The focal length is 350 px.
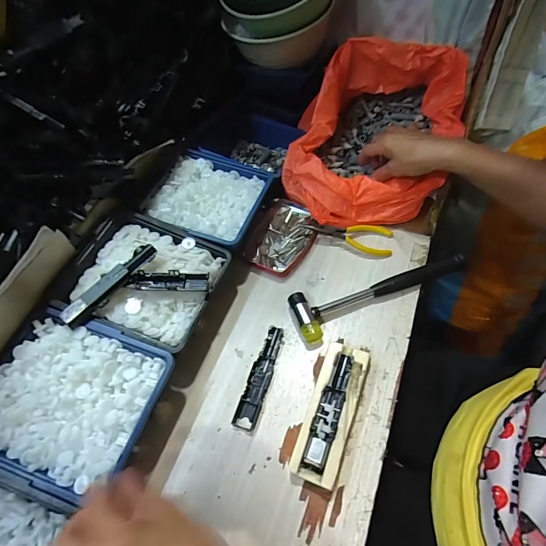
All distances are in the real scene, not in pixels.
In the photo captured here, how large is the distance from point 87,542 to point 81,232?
31.4cm

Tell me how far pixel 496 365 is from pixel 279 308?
0.317m

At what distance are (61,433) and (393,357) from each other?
0.347 meters

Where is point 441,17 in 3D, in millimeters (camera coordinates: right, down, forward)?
(236, -356, 491)

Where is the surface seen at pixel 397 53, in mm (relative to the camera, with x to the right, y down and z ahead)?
(172, -304, 488)

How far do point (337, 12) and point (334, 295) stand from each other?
38.7 cm

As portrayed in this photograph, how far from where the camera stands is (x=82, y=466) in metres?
0.316

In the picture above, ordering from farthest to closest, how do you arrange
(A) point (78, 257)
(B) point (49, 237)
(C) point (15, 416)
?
(A) point (78, 257) → (B) point (49, 237) → (C) point (15, 416)

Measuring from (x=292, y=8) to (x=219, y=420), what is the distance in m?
0.500

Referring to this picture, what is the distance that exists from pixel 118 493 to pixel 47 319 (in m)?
0.205

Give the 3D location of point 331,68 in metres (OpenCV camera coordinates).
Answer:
(0.080, -0.281, 0.483)

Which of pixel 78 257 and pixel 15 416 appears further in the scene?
pixel 78 257

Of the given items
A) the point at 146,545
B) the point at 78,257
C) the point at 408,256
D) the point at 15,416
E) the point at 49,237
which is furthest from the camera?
the point at 408,256

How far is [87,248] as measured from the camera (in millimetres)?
421

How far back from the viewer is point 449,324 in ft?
2.675

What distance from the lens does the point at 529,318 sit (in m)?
0.749

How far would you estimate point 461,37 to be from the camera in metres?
0.476

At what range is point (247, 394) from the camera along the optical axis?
1.271ft

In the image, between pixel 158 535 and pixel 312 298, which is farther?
pixel 312 298

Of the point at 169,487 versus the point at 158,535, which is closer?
the point at 158,535

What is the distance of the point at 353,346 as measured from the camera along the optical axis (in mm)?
414

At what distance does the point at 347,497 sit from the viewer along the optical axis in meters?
0.330

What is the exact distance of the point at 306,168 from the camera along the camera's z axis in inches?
18.93
